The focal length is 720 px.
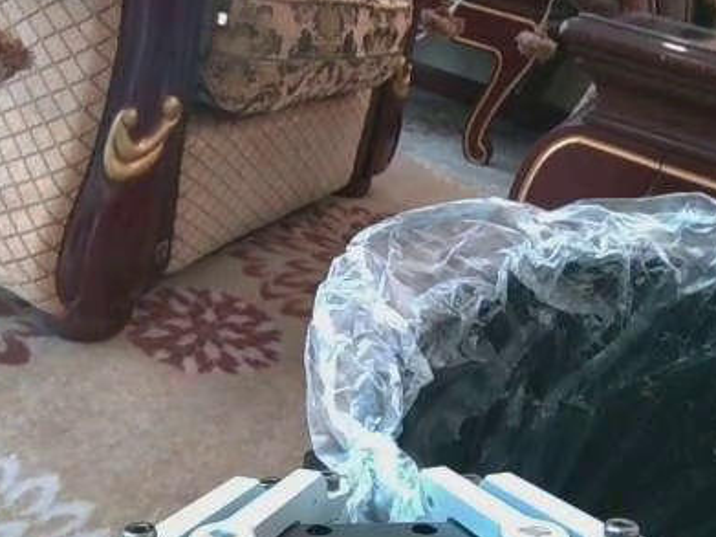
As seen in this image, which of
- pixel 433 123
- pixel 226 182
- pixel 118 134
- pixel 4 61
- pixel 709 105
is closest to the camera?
pixel 4 61

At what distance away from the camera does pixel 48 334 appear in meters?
0.89

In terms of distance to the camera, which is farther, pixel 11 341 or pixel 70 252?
pixel 11 341

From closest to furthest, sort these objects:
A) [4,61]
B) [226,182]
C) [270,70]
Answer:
[4,61]
[270,70]
[226,182]

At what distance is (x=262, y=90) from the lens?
0.95 metres

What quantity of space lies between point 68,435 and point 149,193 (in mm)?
295

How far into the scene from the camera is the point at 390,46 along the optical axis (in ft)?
4.04

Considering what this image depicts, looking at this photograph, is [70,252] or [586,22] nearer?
[586,22]

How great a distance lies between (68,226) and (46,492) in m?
0.29

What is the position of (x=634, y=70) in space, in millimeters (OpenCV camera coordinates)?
(237, -169, 638)

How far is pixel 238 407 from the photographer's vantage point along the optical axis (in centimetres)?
86.4

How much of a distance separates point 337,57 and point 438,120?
58.72 inches

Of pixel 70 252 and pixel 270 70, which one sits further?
pixel 270 70

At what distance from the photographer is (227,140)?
99.9 cm

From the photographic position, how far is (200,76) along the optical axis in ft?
2.89

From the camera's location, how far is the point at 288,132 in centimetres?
116.4

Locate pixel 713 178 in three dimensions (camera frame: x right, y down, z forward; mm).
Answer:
(315, -79, 661)

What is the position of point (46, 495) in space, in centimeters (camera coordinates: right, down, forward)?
(-30.0, 21.9, 66.8)

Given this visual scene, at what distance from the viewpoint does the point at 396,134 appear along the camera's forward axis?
1609 millimetres

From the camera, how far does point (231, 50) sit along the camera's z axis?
88.3cm

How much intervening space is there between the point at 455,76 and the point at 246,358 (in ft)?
6.96

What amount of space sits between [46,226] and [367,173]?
34.99 inches

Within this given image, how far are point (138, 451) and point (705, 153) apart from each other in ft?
2.05
